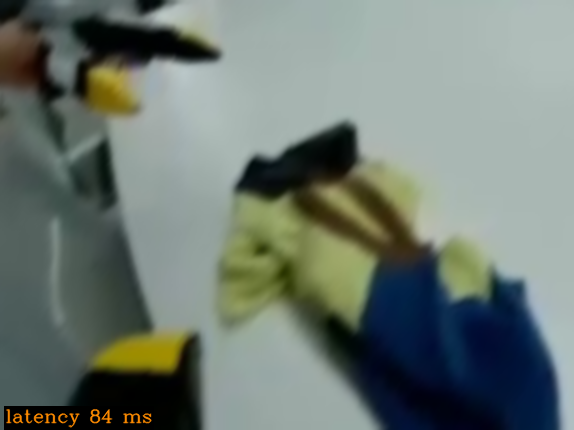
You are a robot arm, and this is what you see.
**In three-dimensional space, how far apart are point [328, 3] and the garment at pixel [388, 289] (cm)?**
Roughly 92.6 cm.

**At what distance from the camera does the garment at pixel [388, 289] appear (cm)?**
Roughly 25.1 cm.

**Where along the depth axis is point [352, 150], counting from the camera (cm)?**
Roughly 41.0 cm.

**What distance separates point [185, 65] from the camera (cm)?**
Roughly 86.8 cm.

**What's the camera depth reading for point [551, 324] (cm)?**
Roughly 23.9 cm.

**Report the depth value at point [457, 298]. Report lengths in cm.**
Roughly 24.2 cm.

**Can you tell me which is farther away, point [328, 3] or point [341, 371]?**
Point [328, 3].

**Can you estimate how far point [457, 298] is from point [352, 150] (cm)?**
Roughly 20.3 cm.

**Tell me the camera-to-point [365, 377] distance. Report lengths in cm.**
Roughly 24.7 cm.

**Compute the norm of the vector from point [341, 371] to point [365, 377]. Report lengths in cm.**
Roughly 2.6 cm.

